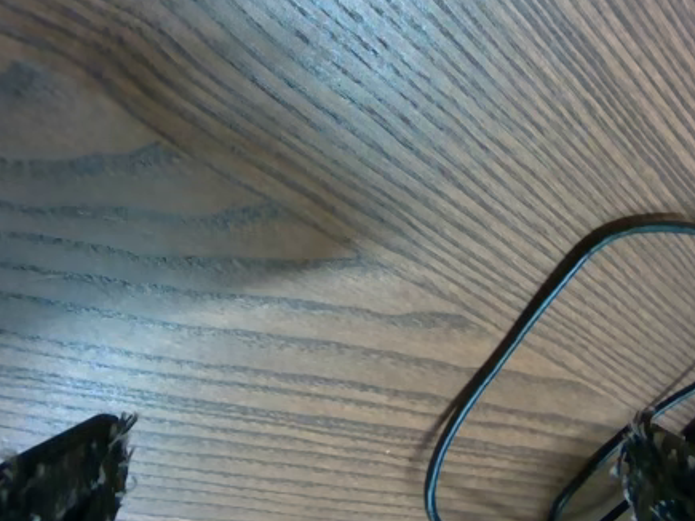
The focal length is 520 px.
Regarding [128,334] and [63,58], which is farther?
[128,334]

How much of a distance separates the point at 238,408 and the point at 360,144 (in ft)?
0.314

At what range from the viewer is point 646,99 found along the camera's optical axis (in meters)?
0.167

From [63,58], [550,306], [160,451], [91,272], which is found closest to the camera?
[63,58]

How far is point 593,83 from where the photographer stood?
158mm

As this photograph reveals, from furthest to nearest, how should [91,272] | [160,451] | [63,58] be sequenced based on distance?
[160,451] → [91,272] → [63,58]

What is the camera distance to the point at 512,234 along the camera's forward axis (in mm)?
176

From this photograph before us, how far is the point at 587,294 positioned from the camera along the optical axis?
0.202 metres

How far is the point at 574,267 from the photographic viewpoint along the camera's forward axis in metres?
0.191

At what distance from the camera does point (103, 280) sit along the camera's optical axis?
0.142 metres

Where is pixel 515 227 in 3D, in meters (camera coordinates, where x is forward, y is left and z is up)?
(0.175, -0.058, 0.011)

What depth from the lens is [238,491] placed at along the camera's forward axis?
0.636 ft

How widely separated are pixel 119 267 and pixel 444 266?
0.099 m

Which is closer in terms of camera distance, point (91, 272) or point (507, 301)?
point (91, 272)

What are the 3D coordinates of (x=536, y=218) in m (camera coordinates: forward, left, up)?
(0.176, -0.065, 0.015)

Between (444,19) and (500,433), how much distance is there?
173 millimetres

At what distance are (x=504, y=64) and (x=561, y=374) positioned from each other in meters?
0.138

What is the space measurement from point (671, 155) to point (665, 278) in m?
0.058

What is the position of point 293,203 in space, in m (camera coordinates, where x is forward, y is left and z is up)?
(0.147, 0.015, 0.016)

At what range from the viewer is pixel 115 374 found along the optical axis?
156 millimetres

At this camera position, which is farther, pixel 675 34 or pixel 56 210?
pixel 675 34

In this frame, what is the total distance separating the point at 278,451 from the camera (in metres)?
0.190

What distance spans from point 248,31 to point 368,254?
7.1 cm
